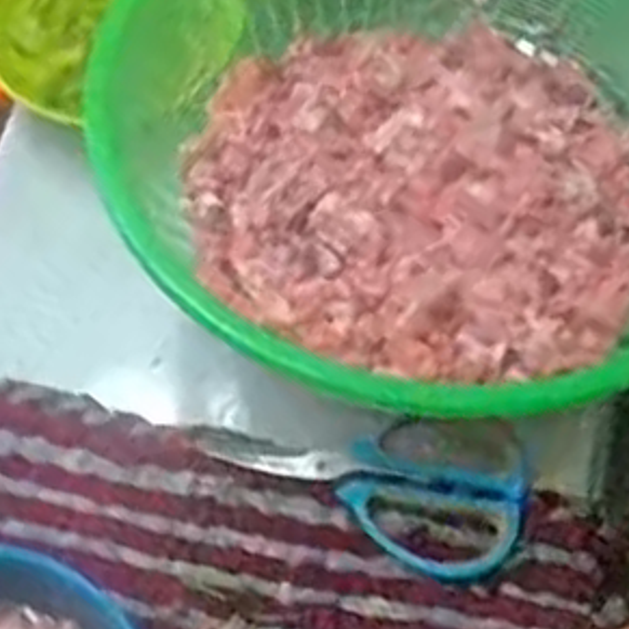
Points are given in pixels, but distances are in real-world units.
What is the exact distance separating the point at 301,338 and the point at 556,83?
0.767ft

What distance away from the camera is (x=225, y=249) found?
65.3cm

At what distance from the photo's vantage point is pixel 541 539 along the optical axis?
69.2 cm

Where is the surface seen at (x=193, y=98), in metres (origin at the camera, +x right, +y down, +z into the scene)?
(-0.069, -0.122, 0.705)

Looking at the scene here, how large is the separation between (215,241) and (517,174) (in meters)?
0.176

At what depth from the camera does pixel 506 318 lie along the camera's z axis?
0.652 m

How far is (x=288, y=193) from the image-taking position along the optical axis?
0.672 meters

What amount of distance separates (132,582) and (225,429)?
102mm

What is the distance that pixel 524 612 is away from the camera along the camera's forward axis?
68.2 cm

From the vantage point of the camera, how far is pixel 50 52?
81.4cm

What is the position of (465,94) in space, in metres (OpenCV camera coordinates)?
(0.086, -0.127, 0.724)

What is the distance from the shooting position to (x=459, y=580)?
27.12 inches

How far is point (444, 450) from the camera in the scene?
0.702 metres

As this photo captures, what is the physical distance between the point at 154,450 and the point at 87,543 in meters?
0.065

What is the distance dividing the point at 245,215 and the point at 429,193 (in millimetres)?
107

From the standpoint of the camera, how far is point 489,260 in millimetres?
675

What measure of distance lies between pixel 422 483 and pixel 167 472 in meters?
0.145

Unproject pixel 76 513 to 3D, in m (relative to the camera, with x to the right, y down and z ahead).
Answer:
(-0.136, 0.113, 0.715)
